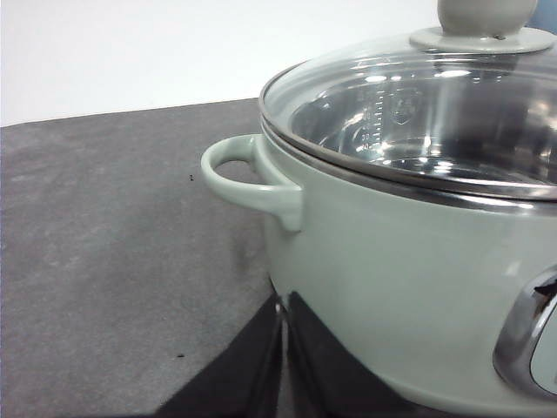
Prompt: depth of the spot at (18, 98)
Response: About 64 centimetres from the camera.

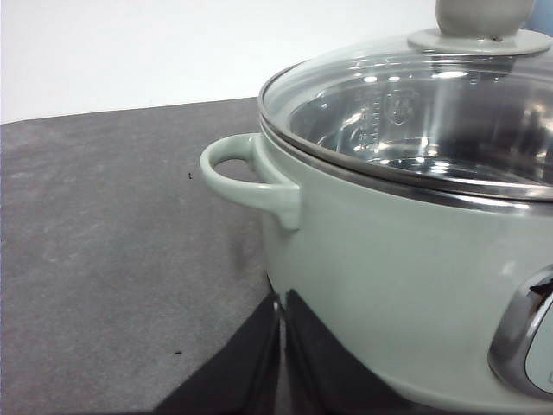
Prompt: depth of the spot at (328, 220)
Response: About 17 centimetres from the camera.

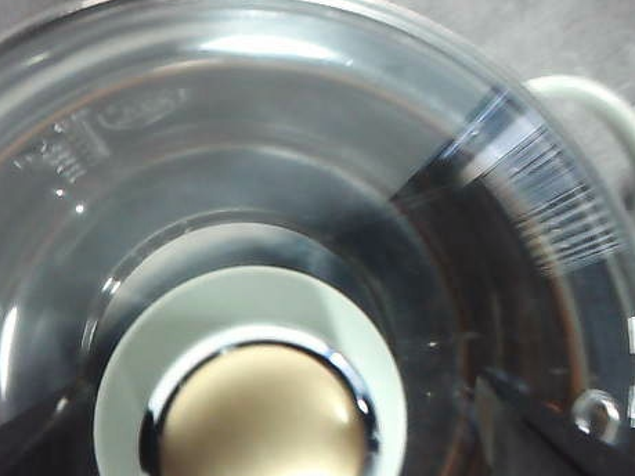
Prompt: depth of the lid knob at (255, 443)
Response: About 12 centimetres from the camera.

